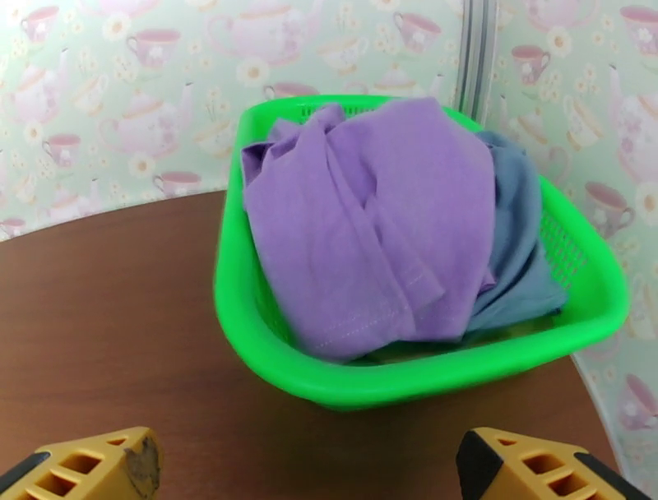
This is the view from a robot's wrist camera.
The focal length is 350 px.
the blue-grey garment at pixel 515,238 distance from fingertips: 19 centimeters
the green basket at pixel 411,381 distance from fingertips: 4 centimeters
